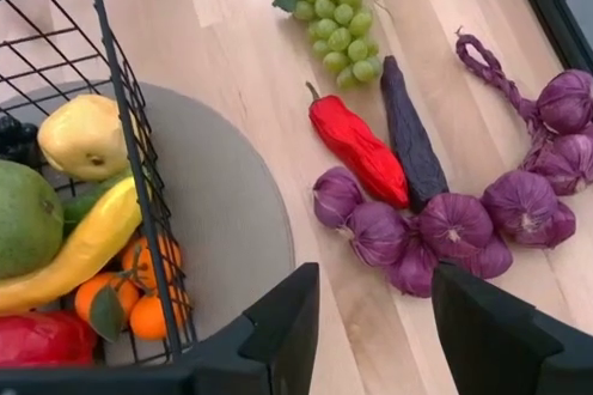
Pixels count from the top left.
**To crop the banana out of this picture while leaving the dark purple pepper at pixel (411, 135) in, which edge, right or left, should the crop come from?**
left

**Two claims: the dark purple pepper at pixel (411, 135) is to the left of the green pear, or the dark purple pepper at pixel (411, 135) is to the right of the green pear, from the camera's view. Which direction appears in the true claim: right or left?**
right

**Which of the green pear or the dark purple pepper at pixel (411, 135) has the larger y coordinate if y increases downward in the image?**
the green pear

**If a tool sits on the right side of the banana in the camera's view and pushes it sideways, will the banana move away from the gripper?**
yes

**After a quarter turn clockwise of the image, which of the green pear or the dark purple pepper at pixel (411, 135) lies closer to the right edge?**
the dark purple pepper

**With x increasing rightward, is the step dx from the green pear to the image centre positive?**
yes

